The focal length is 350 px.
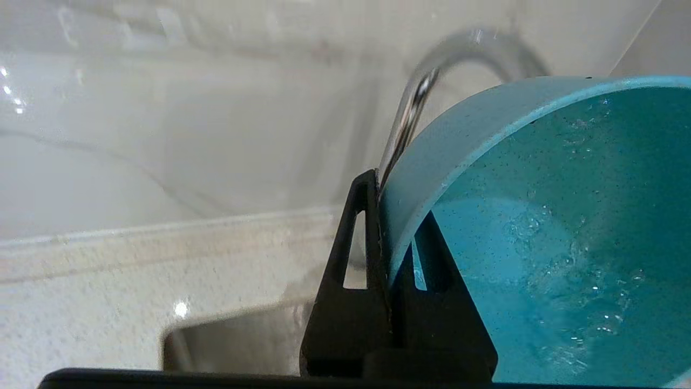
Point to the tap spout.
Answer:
[415,103]

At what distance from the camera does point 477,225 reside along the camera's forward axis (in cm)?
14.9

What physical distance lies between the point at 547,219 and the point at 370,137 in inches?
13.25

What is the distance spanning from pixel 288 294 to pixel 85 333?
0.684 ft

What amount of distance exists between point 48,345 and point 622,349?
450 mm

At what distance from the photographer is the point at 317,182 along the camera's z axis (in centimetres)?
48.4

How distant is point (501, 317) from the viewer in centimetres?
15.0

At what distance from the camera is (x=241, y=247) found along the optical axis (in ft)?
1.520

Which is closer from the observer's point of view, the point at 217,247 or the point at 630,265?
the point at 630,265

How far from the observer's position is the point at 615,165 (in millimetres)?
131

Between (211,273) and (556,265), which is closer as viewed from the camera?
(556,265)

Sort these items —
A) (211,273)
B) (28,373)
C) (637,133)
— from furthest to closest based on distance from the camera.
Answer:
(211,273) > (28,373) > (637,133)

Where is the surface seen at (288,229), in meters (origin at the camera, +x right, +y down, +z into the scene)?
(-0.080, 0.043, 0.487)

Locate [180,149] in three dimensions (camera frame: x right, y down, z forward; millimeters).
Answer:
(-189, -56, 398)

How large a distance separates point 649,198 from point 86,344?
45.0 centimetres

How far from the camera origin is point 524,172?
140 millimetres

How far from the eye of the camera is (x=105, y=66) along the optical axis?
1.029ft

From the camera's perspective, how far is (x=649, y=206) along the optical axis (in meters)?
0.130
